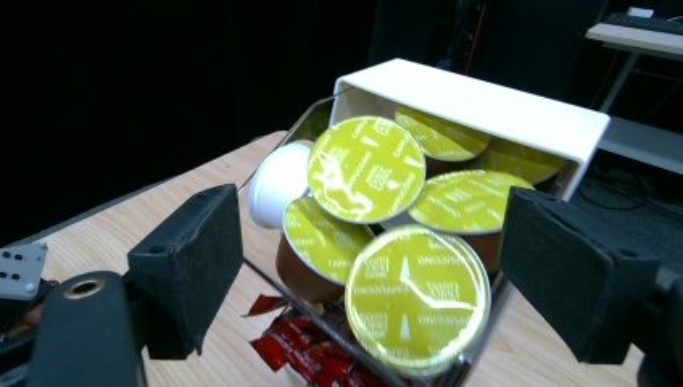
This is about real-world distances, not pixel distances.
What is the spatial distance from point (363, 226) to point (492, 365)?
25.0 cm

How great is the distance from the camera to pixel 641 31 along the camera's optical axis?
112.0 cm

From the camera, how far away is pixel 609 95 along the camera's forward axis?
1406 millimetres

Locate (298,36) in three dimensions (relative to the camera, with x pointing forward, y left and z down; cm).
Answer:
(137.4, 16.5, -61.7)

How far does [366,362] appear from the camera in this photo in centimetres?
12.8

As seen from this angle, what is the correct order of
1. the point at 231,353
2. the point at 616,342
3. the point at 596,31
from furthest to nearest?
the point at 596,31, the point at 231,353, the point at 616,342

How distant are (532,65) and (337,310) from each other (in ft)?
5.60

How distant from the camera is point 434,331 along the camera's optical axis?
11.8cm

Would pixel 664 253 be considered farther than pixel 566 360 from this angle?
Yes

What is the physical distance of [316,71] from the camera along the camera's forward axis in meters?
1.50

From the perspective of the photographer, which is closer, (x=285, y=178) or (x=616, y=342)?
(x=616, y=342)

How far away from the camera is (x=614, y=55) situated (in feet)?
5.10

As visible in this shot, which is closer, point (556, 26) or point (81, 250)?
point (81, 250)

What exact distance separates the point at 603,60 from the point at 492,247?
6.368 ft

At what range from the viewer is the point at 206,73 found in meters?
1.25

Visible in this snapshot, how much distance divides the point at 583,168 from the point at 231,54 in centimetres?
132.1

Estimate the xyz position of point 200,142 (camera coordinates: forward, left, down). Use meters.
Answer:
(1.381, 0.554, -0.199)

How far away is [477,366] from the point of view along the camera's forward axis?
32.7 centimetres

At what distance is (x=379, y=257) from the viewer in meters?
0.14

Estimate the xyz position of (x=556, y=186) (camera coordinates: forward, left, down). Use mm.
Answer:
(151, -94, -3)

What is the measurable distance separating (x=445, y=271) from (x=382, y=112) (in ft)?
0.40

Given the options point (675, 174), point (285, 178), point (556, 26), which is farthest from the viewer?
point (675, 174)

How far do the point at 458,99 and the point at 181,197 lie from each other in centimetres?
43.0
